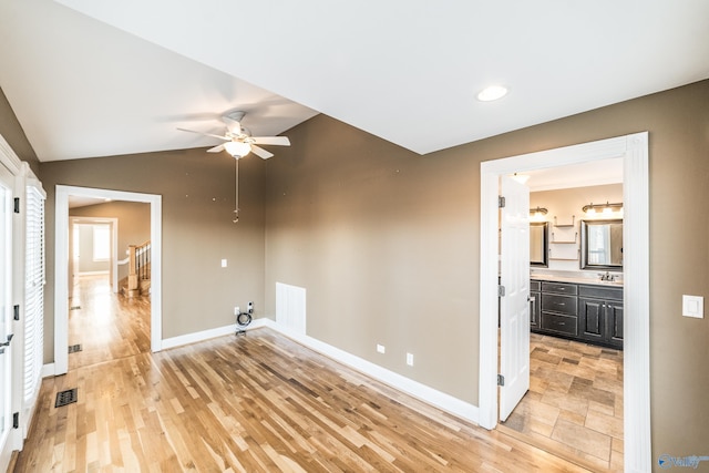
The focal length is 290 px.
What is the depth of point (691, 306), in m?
1.609
